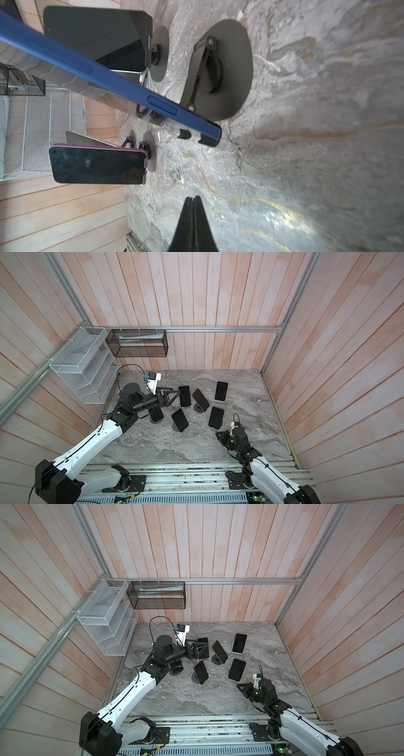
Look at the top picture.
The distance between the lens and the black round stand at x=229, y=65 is 12.0cm.
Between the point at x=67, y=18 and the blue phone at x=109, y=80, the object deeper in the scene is the point at x=67, y=18.
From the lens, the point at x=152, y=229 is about 33.0cm away.
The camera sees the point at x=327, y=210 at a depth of 7.4cm.
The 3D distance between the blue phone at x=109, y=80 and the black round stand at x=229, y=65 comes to 9.4cm.
